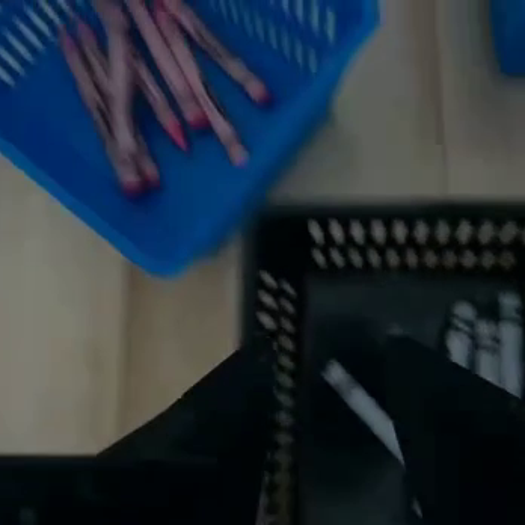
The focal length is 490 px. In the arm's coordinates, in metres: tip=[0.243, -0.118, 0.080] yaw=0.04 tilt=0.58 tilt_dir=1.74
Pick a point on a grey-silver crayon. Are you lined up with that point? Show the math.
Grey-silver crayon: pixel (365, 408)
Spot straight below the gripper: (338, 371)
Error right in the image ≈ 0.009 m
Error up in the image ≈ -0.013 m
Image right, in the arm's axes = (cos(yaw), sin(yaw)) = (cos(0.04), sin(0.04)) = (0.999, 0.040)
Image up, in the arm's axes = (-sin(yaw), cos(yaw)) = (-0.040, 0.999)
Move = error right × image right + error up × image up = 0.009 × (0.999, 0.040) + (-0.013) × (-0.040, 0.999) = (0.010, -0.013) m
Target = tip + move = (0.243, -0.118) + (0.010, -0.013) = (0.253, -0.131) m
Distance to move = √(0.010² + (-0.013)²) = 0.016 m
Lined up (within 0.02 m)? 0.016 < 0.02, so yes
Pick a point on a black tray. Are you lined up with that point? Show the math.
Black tray: pixel (441, 240)
Spot straight below the gripper: (338, 371)
Error right in the image ≈ 0.035 m
Error up in the image ≈ 0.042 m
Image right, in the arm's axes = (cos(yaw), sin(yaw)) = (cos(0.04), sin(0.04)) = (0.999, 0.040)
Image up, in the arm's axes = (-sin(yaw), cos(yaw)) = (-0.040, 0.999)
Move = error right × image right + error up × image up = 0.035 × (0.999, 0.040) + 0.042 × (-0.040, 0.999) = (0.033, 0.043) m
Target = tip + move = (0.243, -0.118) + (0.033, 0.043) = (0.276, -0.075) m
Distance to move = √(0.033² + 0.043²) = 0.054 m
Lined up (within 0.02 m)? 0.054 ≥ 0.02, so no
